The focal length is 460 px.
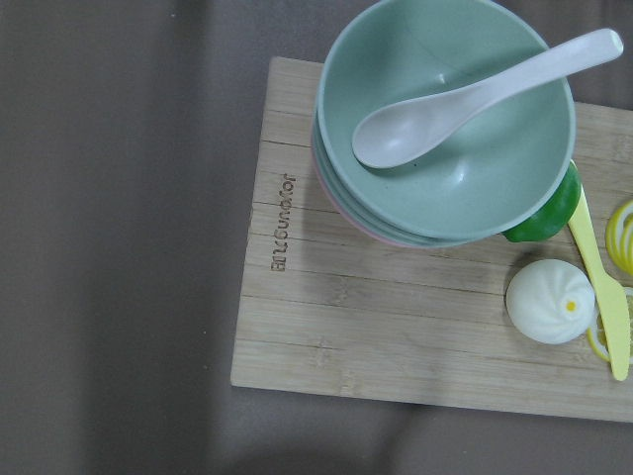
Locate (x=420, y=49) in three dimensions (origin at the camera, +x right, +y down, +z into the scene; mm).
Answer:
(63, -113, 279)

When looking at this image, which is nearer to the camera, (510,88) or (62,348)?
(510,88)

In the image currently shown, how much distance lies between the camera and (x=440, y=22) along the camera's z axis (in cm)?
26.1

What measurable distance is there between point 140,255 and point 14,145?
119mm

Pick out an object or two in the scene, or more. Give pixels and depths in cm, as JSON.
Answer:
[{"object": "wooden board", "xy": [396, 327], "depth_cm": 33.5}]

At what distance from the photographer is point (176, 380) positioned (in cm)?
32.8

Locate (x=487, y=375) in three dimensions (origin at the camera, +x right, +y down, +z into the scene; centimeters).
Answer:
(12.6, 10.4, 34.0)

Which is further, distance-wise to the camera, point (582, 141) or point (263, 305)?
point (582, 141)

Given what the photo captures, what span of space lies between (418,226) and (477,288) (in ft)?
0.382

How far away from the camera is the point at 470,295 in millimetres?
341

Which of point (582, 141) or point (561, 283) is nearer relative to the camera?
point (561, 283)

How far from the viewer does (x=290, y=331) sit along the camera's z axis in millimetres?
328

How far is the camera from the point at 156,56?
0.335 metres

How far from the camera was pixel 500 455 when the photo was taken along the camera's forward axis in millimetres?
343

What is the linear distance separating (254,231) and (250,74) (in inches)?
4.60

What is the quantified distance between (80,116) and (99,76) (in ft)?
0.105

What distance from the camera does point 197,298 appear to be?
0.331m

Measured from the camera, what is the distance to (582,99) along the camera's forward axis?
363 millimetres
